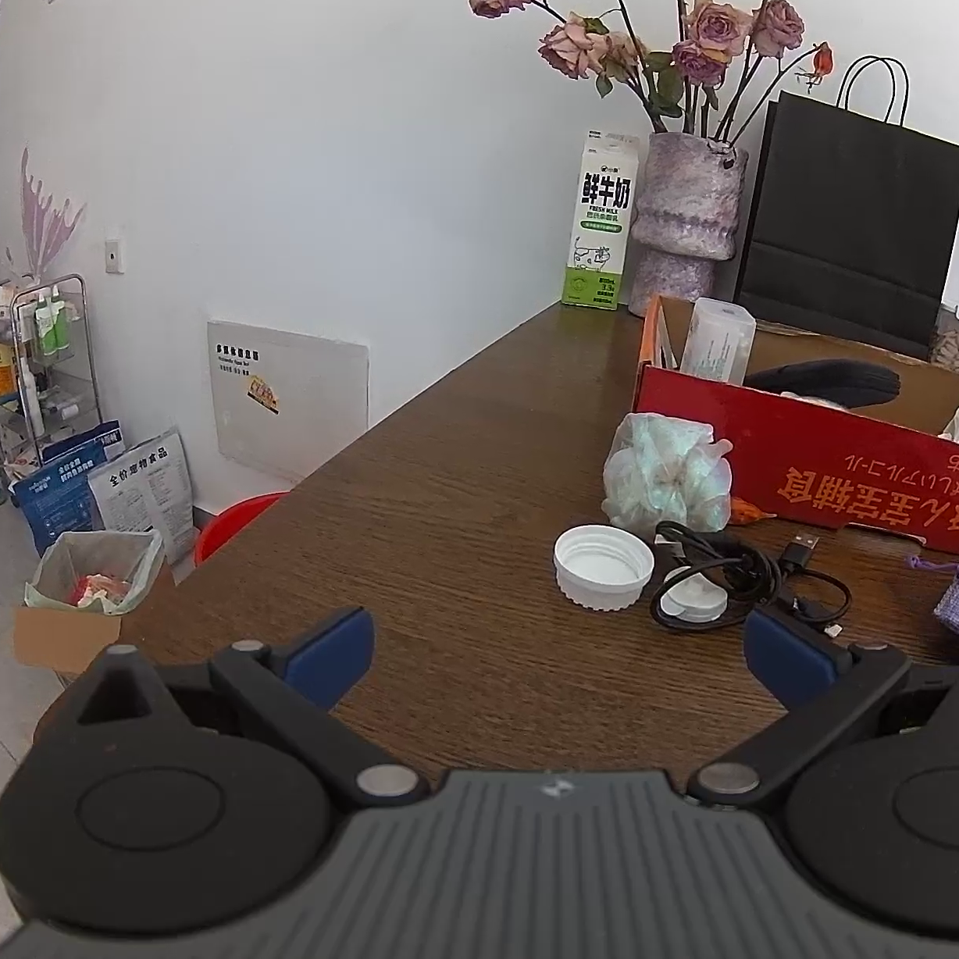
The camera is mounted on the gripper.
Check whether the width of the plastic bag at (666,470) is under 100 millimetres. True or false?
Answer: true
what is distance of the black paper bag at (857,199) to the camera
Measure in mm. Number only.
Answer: 586
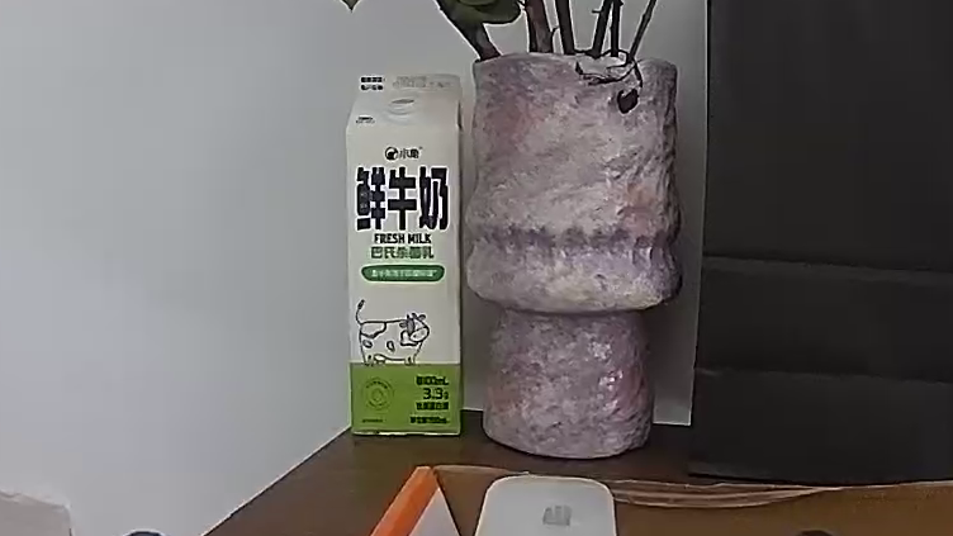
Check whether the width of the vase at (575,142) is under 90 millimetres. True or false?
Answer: false
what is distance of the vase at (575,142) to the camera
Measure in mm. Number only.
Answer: 532
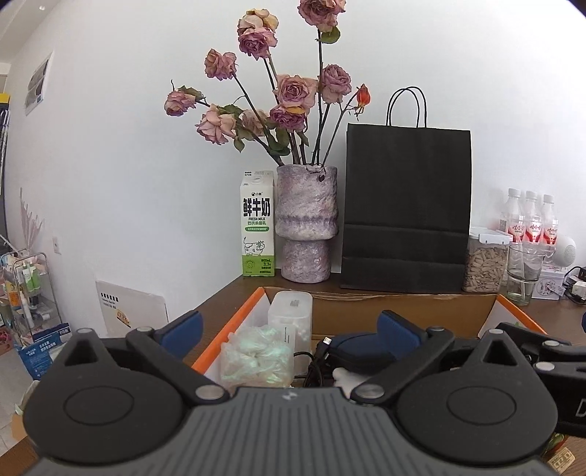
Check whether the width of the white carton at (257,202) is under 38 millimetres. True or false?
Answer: false
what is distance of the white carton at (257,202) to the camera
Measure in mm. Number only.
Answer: 583
